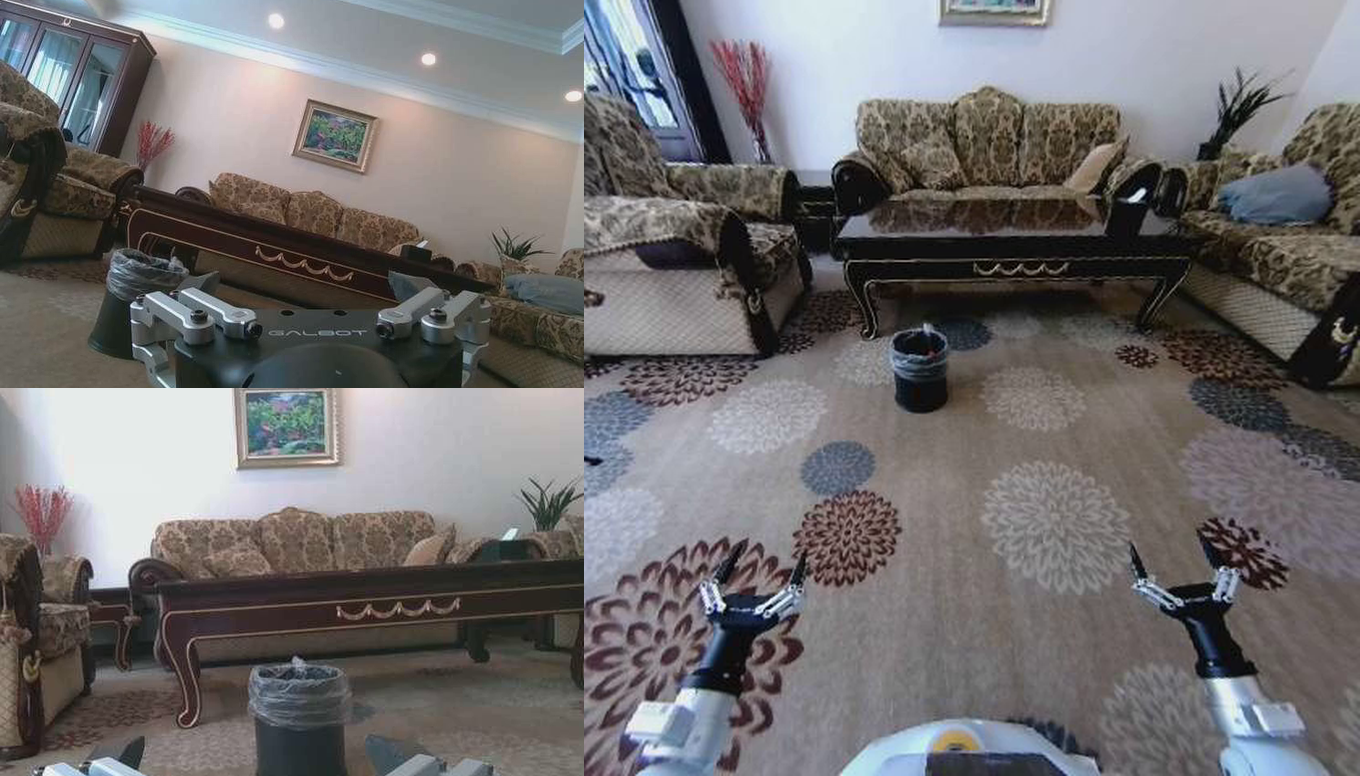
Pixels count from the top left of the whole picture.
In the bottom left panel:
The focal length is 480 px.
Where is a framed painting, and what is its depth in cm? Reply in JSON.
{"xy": [286, 423], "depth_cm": 358.5}
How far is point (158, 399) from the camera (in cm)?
350.1
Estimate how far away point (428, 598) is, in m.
1.682
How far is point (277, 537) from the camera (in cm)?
339.0
